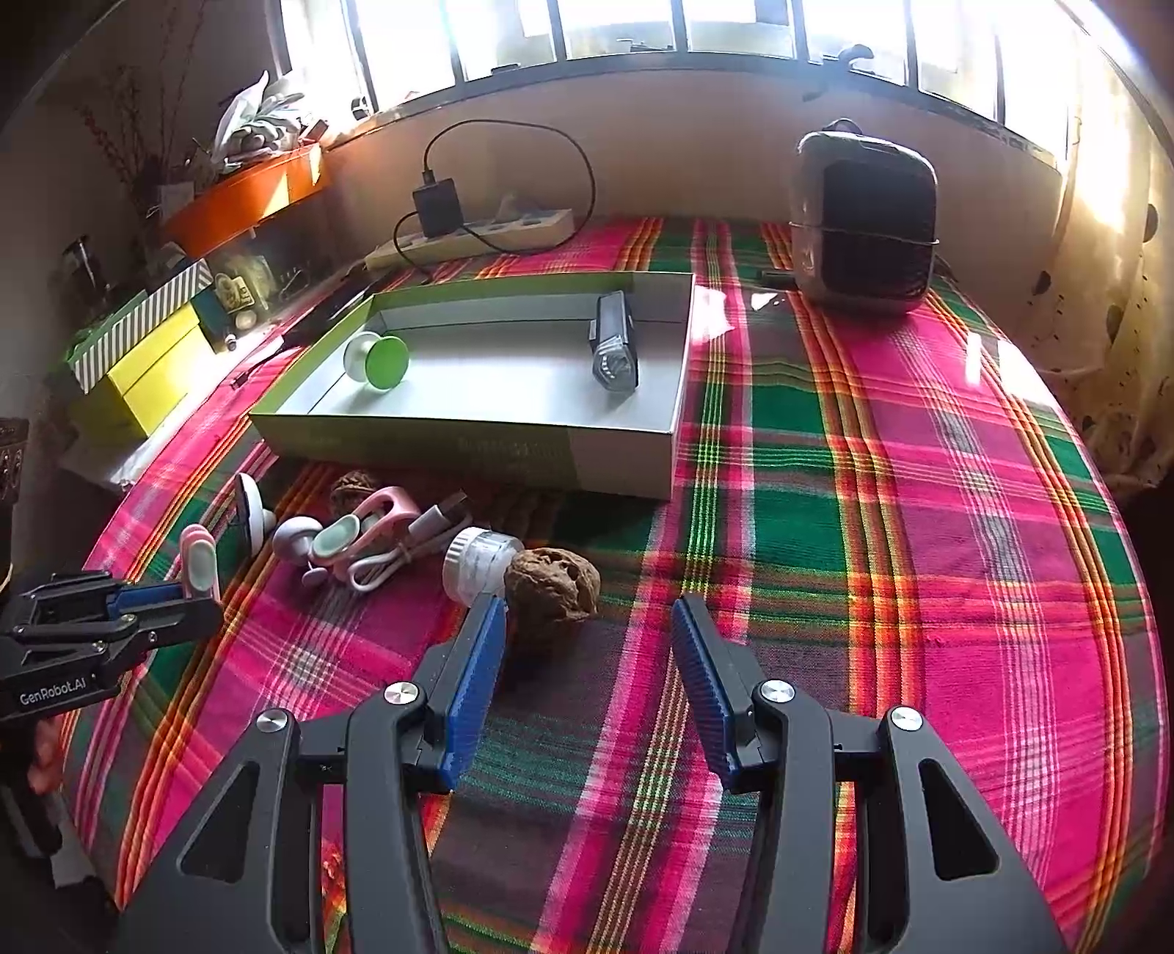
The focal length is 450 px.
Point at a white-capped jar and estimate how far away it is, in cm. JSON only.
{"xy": [481, 561], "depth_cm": 13.9}
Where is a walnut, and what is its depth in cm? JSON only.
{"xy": [555, 579], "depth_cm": 13.1}
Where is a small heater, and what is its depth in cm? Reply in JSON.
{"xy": [866, 219], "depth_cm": 21.5}
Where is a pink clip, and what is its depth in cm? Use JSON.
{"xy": [197, 561], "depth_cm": 14.0}
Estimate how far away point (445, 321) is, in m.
0.307
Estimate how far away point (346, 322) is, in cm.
28.0
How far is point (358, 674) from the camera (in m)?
0.142
